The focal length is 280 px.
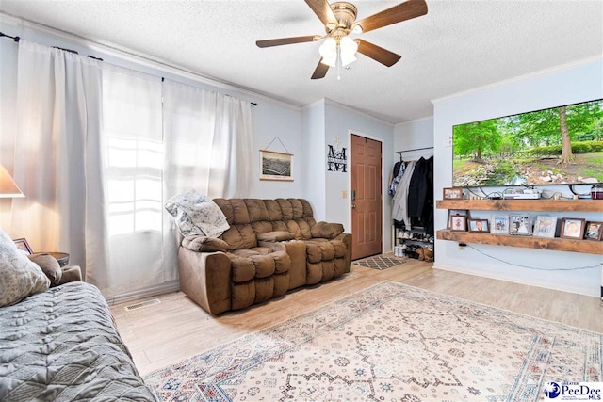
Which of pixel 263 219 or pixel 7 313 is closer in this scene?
pixel 7 313

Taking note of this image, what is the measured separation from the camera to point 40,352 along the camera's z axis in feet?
2.69

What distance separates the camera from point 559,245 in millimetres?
2789

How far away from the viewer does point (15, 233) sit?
2160mm

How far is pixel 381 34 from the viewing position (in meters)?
2.38

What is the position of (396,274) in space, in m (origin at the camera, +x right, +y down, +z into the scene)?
(1.24, 0.96, 3.61)

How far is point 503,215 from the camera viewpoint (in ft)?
11.1

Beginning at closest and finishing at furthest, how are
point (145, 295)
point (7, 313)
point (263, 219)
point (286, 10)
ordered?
point (7, 313) < point (286, 10) < point (145, 295) < point (263, 219)

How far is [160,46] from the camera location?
259 cm

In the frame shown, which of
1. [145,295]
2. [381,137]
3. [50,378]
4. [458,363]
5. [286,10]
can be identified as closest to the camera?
[50,378]

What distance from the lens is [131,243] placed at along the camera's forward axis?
2730 mm

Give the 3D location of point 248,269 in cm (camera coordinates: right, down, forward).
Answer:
(-47, 61, 243)

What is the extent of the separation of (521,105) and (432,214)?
180cm

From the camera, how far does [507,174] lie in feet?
10.9

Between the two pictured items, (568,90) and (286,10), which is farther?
(568,90)

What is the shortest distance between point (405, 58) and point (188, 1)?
2.04 meters

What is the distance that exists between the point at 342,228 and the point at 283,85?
1974 mm

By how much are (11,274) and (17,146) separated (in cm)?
152

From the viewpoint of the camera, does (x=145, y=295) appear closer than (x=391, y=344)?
No

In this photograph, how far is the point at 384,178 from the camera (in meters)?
5.06

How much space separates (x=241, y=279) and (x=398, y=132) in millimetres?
4188

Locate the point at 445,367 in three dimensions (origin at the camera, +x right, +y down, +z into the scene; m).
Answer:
(0.86, 0.99, 1.64)

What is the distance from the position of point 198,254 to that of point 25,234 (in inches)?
51.9
